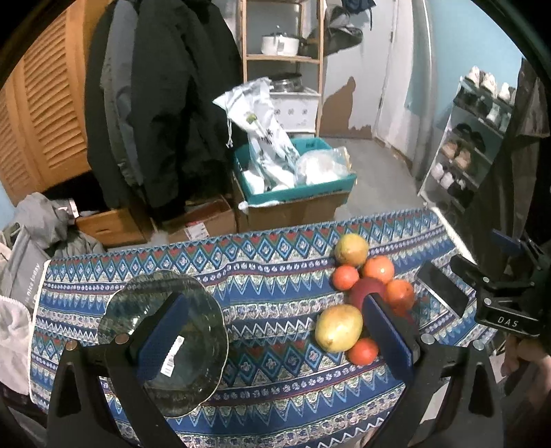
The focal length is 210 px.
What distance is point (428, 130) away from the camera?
1092 mm

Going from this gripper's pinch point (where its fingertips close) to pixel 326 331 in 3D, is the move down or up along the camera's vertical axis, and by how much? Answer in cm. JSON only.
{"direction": "down", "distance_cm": 10.2}

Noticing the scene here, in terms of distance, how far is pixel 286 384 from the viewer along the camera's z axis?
24.3cm

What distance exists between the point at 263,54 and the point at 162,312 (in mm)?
823

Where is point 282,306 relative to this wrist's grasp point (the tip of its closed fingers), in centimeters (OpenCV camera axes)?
(1.5, 8.7, 20.3)

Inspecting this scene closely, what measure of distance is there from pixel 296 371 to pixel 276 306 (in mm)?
113

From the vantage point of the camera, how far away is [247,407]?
216 millimetres

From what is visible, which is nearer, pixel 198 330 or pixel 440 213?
pixel 198 330

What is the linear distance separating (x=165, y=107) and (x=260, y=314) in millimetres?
510

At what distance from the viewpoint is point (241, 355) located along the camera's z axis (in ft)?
0.852

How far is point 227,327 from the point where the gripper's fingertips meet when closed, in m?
0.212

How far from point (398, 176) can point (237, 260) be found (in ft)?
4.842

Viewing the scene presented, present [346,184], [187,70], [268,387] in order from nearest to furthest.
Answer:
[268,387] < [187,70] < [346,184]

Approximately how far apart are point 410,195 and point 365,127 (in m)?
0.877

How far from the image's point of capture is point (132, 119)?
1.285ft

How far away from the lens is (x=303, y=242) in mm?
418

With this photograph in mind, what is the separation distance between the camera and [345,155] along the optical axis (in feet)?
1.872

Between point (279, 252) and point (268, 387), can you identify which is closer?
point (268, 387)

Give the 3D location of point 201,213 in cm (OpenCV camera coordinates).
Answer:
(-28.6, -7.6, 79.7)

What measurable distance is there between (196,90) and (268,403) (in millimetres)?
687

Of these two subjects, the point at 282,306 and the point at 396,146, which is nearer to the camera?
the point at 282,306

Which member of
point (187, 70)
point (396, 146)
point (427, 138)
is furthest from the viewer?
point (396, 146)

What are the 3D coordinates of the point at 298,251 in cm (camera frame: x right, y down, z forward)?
(4.7, 3.6, 41.0)

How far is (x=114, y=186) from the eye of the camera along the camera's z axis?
51.2 centimetres

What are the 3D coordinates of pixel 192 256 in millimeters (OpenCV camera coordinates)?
(-159, 47, 388)

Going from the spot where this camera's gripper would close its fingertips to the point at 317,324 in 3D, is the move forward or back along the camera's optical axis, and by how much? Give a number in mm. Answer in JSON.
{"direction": "forward", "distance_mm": 154}

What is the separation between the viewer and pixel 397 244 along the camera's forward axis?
17.23 inches
